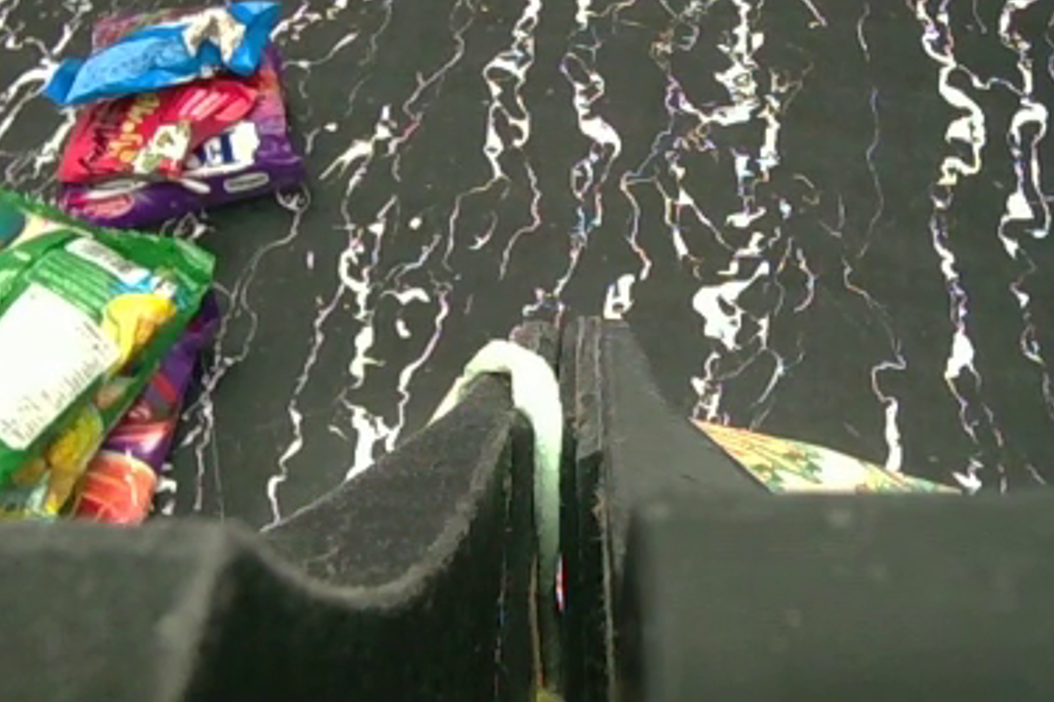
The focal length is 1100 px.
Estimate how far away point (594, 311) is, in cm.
57.3
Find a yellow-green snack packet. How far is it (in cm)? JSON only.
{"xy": [12, 309], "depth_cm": 46.0}
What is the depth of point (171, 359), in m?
0.524
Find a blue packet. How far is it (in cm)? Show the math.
Pixel: (222, 37)
Opposite edges: (56, 71), (268, 35)
Span in the image = sqrt((268 - 56)^2 + (71 - 35)^2) = 215 px
Physical span ≈ 11.3 cm
Depth = focal length * physical span / span in the image = 1100 * 11.3 / 215 = 57.8 cm
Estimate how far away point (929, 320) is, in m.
0.573
